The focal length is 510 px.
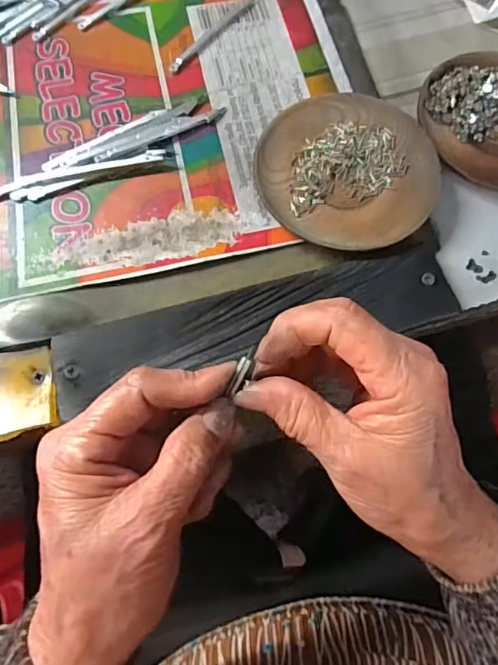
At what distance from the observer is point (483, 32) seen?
0.364 m

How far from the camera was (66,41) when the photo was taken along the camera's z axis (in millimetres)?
360

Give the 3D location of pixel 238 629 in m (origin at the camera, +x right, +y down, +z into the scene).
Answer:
(-0.006, 0.188, 0.363)

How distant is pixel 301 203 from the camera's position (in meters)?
0.310

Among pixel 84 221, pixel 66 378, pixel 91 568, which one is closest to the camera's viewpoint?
pixel 91 568

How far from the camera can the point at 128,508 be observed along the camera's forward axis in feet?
0.682

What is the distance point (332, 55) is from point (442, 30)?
0.314 ft

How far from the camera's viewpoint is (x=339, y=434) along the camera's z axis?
21.7cm

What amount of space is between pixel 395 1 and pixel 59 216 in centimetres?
31.2

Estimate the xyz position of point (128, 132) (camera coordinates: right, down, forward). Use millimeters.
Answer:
(-82, -136, 333)

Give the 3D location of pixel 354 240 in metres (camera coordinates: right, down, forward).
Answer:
(0.063, -0.056, 0.298)

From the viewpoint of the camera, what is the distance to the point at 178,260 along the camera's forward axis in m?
0.308

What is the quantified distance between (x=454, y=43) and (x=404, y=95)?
0.240ft

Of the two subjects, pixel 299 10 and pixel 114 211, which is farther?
pixel 299 10

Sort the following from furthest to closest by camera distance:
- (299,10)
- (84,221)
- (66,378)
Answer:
(299,10) > (84,221) > (66,378)

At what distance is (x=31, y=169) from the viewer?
330 millimetres

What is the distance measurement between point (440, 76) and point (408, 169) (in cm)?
8.3

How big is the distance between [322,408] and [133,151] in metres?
0.214

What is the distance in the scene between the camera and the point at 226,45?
1.178ft

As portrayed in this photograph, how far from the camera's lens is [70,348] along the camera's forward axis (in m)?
0.291

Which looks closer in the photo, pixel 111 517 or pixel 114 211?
pixel 111 517

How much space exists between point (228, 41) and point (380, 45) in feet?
0.385

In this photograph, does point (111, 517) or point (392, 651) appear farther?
point (392, 651)
